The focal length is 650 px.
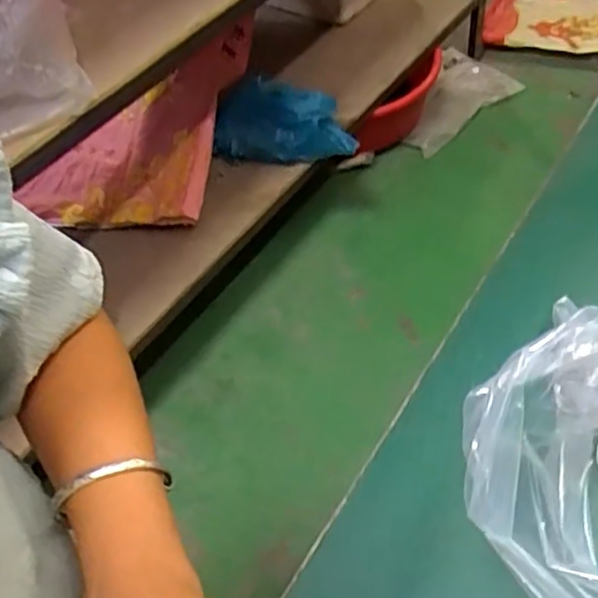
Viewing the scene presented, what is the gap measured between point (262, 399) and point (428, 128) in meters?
0.747

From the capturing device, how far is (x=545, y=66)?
162.0 cm

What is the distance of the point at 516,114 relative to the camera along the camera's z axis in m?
1.537

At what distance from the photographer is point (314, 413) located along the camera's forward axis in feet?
3.804

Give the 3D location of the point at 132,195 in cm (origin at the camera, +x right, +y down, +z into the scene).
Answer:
(-30.9, -19.2, 122.5)

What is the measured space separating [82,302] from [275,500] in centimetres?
80.7

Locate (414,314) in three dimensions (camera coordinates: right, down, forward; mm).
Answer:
(231, 32, 1308)

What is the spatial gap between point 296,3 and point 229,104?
1.339ft

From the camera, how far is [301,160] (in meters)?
1.201

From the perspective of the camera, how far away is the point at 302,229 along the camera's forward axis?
4.710ft

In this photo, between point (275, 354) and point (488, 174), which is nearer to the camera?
point (275, 354)

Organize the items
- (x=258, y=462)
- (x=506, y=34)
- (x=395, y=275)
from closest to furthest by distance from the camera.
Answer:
(x=258, y=462) → (x=395, y=275) → (x=506, y=34)

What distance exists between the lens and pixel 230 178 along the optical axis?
1234mm

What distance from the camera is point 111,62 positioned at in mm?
981

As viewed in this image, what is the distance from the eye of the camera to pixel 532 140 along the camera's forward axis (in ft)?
4.848

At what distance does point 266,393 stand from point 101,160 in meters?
0.554

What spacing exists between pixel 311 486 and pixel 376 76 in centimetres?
80.8

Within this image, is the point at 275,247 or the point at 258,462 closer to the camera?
the point at 258,462

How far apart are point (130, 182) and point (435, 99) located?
2.431 ft

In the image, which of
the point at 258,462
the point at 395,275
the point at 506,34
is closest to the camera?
the point at 258,462

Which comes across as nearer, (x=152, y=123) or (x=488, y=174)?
(x=152, y=123)

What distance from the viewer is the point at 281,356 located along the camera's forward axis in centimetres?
125.1

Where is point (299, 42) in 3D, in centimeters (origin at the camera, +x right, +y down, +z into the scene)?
(0.2, -58.0, 148.0)
